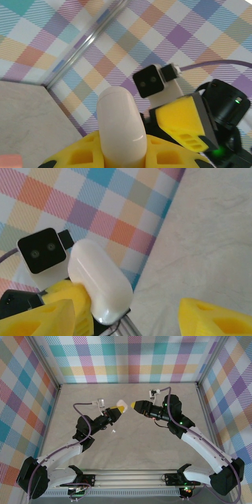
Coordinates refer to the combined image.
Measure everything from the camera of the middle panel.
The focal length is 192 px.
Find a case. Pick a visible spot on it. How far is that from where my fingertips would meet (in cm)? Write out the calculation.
Where the fingertips would meet: pixel (125, 308), depth ≈ 9.3 cm
Case: pixel (100, 279), depth ≈ 12.1 cm
Forward = object depth − fingertip depth = 12.1 − 9.3 = 2.8 cm
Right of the fingertips ≈ -1.5 cm
Down from the fingertips ≈ -0.8 cm
Total distance = √(forward² + right² + down²) = √(2.8² + (-1.5)² + (-0.8)²) = 3.3 cm
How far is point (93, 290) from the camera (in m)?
0.126
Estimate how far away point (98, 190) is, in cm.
71.9
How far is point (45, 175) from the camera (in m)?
0.649
